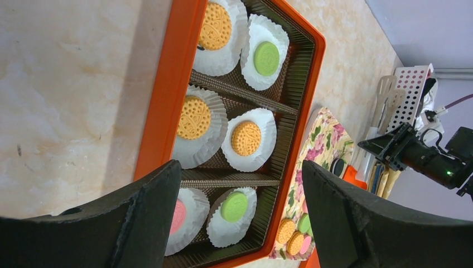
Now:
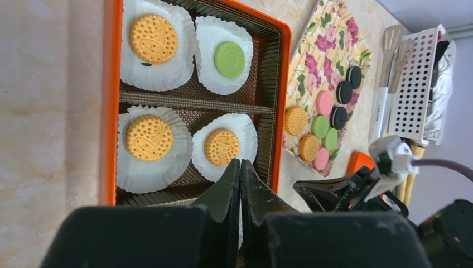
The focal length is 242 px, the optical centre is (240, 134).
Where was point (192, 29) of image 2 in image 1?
[244, 24]
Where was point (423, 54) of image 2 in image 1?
[413, 87]
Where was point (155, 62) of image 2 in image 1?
[209, 48]
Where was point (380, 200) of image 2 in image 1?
hidden
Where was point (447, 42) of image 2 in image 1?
[434, 80]
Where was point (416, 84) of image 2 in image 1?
[403, 112]
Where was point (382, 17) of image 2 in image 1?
[385, 46]
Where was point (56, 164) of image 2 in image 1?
[106, 127]
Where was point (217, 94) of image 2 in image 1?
[252, 88]
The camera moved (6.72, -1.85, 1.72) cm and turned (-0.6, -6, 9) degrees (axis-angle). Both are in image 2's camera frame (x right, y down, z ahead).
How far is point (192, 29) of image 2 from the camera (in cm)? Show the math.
Match in image 1: (244, 24)
Lens distortion: small
Without the rotation = (244, 24) rotated by (0.6, 6, -9) degrees = (252, 19)
Parallax in x = 252 - 192 = 60 px
Pixels from centre = 252 - 240 = 12 px
Depth = (focal length × move right - pixels from centre × move ahead) / parallax = (242 × 6.72 - 12 × 1.72) / 60 = (1626.24 - 20.64) / 60 = 1605.6 / 60 = 26.8 cm
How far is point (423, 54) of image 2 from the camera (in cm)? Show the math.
Match in image 1: (413, 87)
Lens distortion: small
Without the rotation = (413, 87) rotated by (0.6, 6, -9) degrees = (444, 49)
Parallax in x = 444 - 423 = 21 px
Pixels from centre = 444 - 240 = 204 px
Depth = (focal length × move right - pixels from centre × move ahead) / parallax = (242 × 6.72 - 204 × 1.72) / 21 = (1626.24 - 350.88) / 21 = 1275.36 / 21 = 60.7 cm
